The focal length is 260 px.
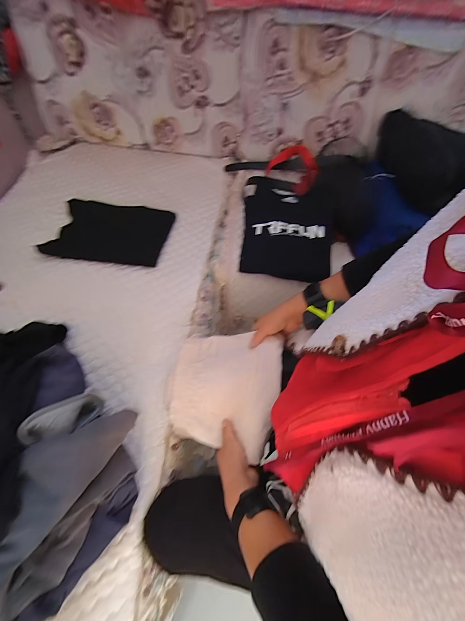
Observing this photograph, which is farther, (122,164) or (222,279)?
(122,164)

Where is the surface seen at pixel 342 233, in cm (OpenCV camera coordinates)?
(35.1, -24.2, 80.0)

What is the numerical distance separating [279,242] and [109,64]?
88.2cm

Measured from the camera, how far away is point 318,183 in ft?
2.87

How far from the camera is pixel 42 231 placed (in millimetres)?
813

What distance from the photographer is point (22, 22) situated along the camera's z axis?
0.90 meters

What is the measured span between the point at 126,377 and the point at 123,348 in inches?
2.80

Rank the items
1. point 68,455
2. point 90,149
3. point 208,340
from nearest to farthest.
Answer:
point 68,455 < point 208,340 < point 90,149

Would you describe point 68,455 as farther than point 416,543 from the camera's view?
Yes

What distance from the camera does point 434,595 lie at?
0.374 ft

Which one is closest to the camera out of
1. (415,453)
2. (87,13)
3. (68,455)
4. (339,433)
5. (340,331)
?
(415,453)

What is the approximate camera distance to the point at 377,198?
0.79 meters

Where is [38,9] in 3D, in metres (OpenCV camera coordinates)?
(-0.605, -0.939, 0.863)

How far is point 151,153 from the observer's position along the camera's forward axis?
103.9 cm

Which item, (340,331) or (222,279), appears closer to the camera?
(340,331)

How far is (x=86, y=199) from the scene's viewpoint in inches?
35.24

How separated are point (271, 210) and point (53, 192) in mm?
731

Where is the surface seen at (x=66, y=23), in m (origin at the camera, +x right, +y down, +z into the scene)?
(-0.521, -0.905, 0.866)

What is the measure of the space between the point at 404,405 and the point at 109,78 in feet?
4.31

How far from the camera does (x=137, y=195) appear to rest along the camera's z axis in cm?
90.5

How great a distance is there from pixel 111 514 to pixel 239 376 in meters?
0.29

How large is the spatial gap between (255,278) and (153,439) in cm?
46.3

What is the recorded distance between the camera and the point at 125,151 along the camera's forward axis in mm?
1044
